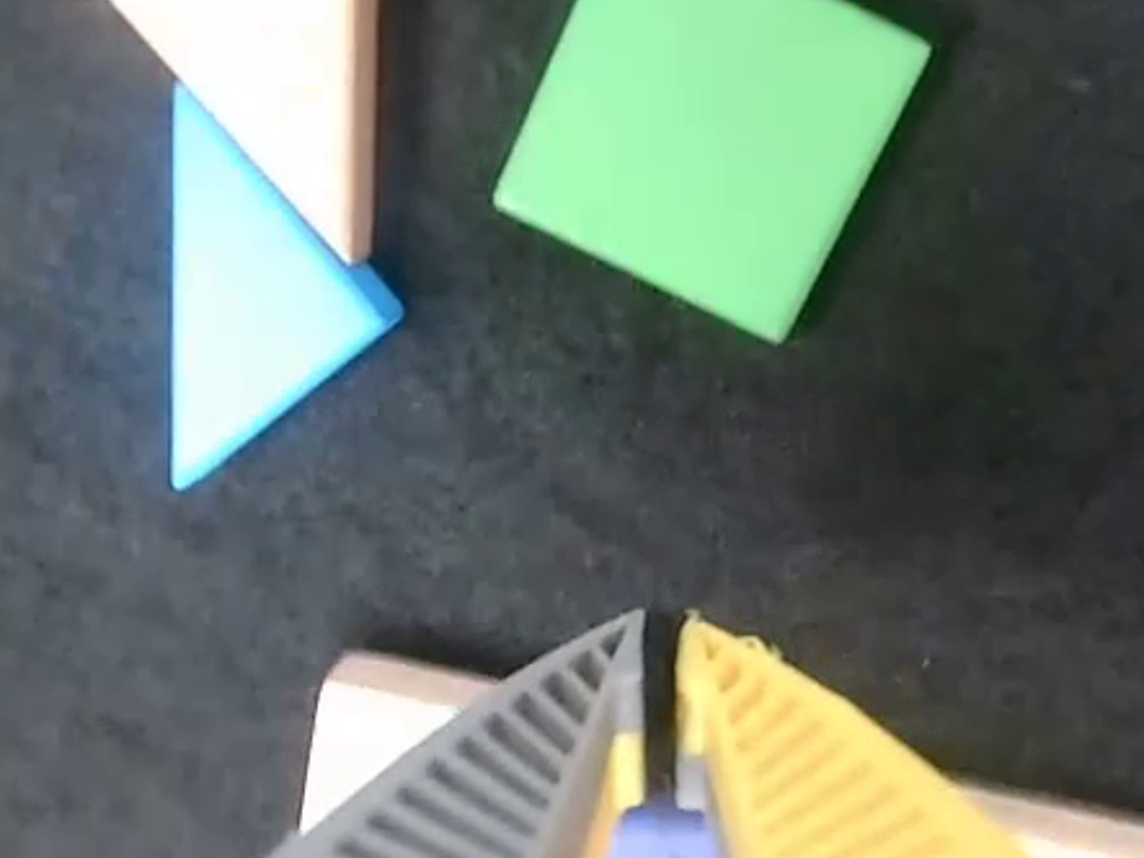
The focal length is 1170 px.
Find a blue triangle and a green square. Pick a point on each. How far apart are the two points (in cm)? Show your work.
Blue triangle: at (246, 313), depth ≈ 11.8 cm
Green square: at (711, 117), depth ≈ 10.8 cm
Difference in the image plane ≈ 5.0 cm
Depth difference = 11.8 − 10.8 = 1.0 cm
Straight-line distance = √(difference in the image plane² + depth difference²) = √(5.0² + 1.0²) = 5.1 cm
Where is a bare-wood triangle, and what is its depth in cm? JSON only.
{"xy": [262, 27], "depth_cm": 10.6}
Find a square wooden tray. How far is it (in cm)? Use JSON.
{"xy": [388, 706], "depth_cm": 13.2}
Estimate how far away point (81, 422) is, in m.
0.126
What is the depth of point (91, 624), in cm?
13.7
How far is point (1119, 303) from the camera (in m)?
0.117
